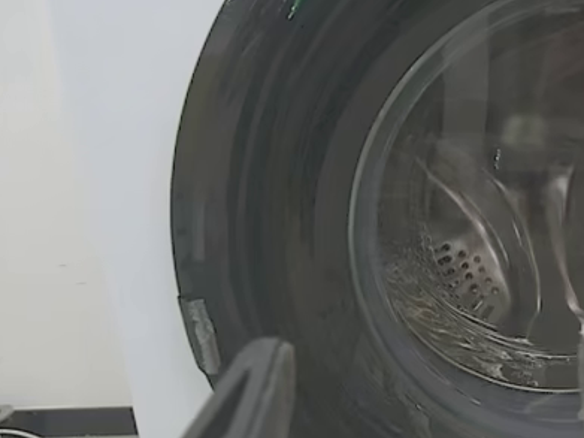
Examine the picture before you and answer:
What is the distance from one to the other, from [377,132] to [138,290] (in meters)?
0.177

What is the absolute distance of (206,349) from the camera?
44.4 centimetres

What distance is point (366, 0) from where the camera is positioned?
1.275ft

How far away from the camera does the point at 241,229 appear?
1.416ft

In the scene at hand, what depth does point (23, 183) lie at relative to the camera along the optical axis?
3.765 feet

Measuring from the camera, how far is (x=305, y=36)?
39.7cm

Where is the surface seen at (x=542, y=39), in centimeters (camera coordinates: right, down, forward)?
(13.9, -10.2, 40.9)

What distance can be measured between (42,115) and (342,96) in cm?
78.5

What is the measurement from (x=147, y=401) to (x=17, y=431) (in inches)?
33.55

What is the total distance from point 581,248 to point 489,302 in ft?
0.241

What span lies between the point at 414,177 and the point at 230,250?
0.122 meters

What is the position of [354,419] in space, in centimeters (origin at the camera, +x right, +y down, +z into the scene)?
(3.7, 12.6, 45.5)

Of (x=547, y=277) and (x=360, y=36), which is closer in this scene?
(x=360, y=36)

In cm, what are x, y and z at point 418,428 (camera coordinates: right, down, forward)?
(8.0, 13.7, 46.7)

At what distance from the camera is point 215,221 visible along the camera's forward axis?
0.429 m

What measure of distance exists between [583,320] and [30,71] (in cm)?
85.9

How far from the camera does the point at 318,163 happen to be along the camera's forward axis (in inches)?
16.95

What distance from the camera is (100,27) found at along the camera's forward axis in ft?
1.460

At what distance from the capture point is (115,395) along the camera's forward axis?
3.993ft
